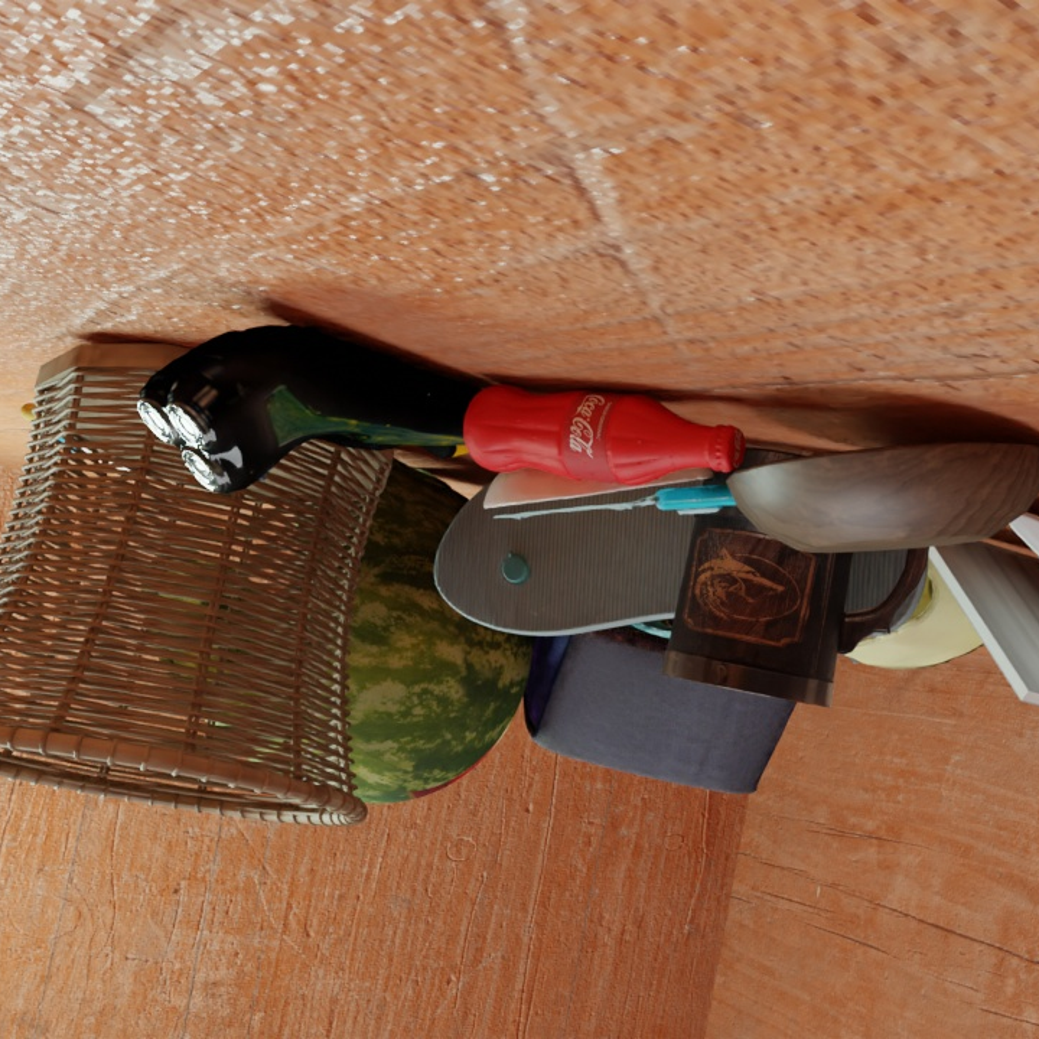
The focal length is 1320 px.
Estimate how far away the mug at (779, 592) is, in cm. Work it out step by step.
Edge pixels: (686, 558), (908, 611)
Physical size across the line of sight ≈ 10.7 cm
Size in pixels = sqrt((908 - 686)^2 + (611 - 558)^2) = 228 px
Depth = focal length * physical size / size in pixels = 1320 * 10.7 / 228 = 61.9 cm
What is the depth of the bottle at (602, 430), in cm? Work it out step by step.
Edge pixels: (462, 428), (744, 447)
Physical size across the line of sight ≈ 11.2 cm
Size in pixels = sqrt((744 - 462)^2 + (447 - 428)^2) = 283 px
Depth = focal length * physical size / size in pixels = 1320 * 11.2 / 283 = 52.2 cm
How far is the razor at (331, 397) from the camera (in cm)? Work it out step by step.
Edge pixels: (161, 440), (479, 384)
Physical size across the line of sight ≈ 12.9 cm
Size in pixels = sqrt((479 - 161)^2 + (440 - 384)^2) = 323 px
Depth = focal length * physical size / size in pixels = 1320 * 12.9 / 323 = 52.7 cm
